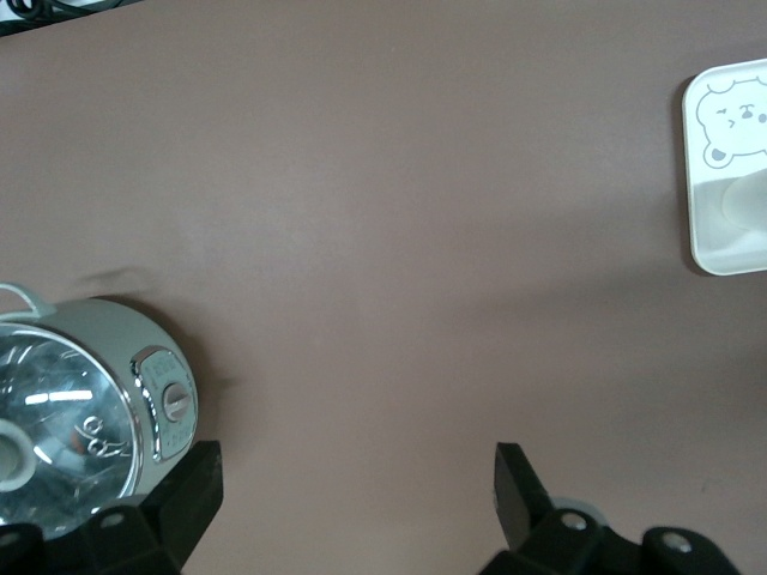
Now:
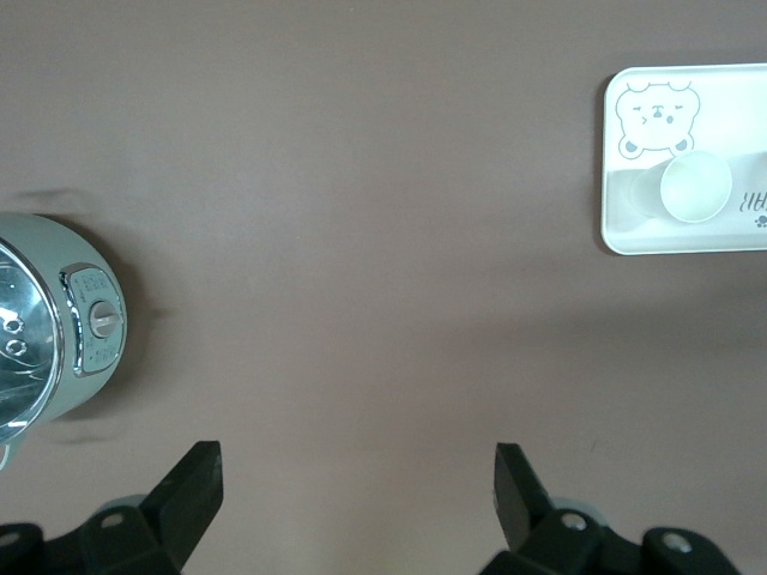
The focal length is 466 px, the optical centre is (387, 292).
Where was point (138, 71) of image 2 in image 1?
[183, 141]
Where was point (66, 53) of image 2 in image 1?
[114, 133]
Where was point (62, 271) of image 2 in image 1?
[133, 360]
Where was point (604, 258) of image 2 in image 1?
[698, 280]
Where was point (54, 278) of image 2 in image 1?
[124, 367]
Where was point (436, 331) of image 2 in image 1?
[516, 376]
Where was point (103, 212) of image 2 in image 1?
[163, 286]
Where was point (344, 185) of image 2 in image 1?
[403, 232]
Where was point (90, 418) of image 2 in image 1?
hidden
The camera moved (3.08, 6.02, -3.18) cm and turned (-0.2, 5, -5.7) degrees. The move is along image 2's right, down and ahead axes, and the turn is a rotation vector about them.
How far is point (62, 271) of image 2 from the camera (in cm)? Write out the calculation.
In image 1: (133, 360)
Lens distortion: small
With the camera's turn undone = (133, 360) rotated by (0.2, -5, 5.7) degrees = (72, 333)
Disparity in y = 333 - 271 = 62 px
Pixels from centre = 333 - 292 = 41 px
Depth = (focal length · move down - pixels from centre · move ahead) / disparity = (466 · 6.02 - 41 · (-3.18)) / 62 = (2805.32 - (-130.38)) / 62 = 2935.7 / 62 = 47.3 cm
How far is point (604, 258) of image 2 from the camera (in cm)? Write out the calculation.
In image 1: (698, 280)
Lens distortion: small
With the camera's turn undone = (698, 280) rotated by (0.2, -5, 5.7) degrees = (642, 306)
Disparity in y = 306 - 258 = 48 px
Pixels from centre = 306 - 292 = 14 px
Depth = (focal length · move down - pixels from centre · move ahead) / disparity = (466 · 6.02 - 14 · (-3.18)) / 48 = (2805.32 - (-44.52)) / 48 = 2849.84 / 48 = 59.4 cm
